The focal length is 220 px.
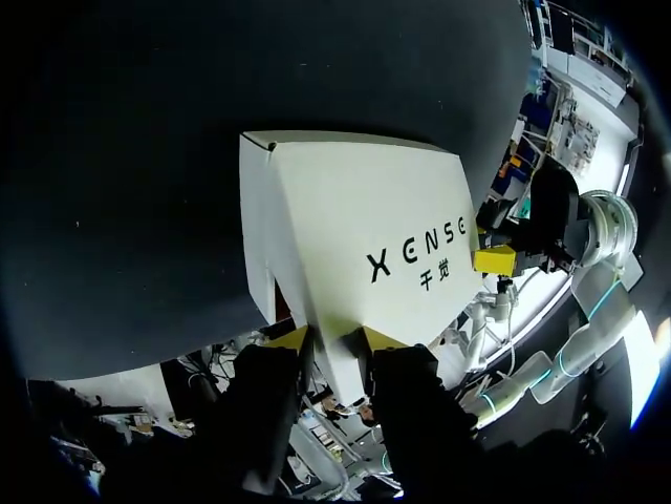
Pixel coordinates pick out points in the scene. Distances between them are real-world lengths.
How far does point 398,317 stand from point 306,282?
0.065 m

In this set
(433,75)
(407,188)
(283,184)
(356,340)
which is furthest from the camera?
(433,75)

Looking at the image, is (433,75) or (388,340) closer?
(388,340)

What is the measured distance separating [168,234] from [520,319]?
18.431 feet

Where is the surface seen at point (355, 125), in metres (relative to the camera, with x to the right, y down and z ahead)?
(0.014, -0.092, 0.150)

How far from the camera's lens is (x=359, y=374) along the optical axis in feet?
0.346

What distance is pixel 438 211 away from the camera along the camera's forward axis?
0.151 meters

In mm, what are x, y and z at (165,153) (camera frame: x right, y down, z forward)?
(-92, -50, 84)

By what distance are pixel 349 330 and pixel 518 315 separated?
18.020 ft

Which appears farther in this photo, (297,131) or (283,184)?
(297,131)

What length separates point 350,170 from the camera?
0.103m

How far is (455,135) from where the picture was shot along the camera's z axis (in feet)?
0.780

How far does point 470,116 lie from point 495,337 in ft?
6.535

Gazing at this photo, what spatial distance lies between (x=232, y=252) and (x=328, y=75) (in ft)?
0.468

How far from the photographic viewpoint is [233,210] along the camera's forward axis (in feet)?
0.443

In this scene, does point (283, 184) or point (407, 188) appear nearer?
point (283, 184)

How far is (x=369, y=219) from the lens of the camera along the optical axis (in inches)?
4.29

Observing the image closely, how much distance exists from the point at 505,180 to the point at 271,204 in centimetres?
460.9

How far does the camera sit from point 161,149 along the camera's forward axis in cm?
8.2

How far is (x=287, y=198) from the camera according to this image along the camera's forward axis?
3.38 inches

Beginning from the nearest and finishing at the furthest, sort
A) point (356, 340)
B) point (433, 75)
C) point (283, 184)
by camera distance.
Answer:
point (283, 184) → point (356, 340) → point (433, 75)

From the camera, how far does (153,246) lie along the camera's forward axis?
0.354 feet

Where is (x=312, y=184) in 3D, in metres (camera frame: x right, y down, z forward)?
(-0.010, -0.027, 0.092)
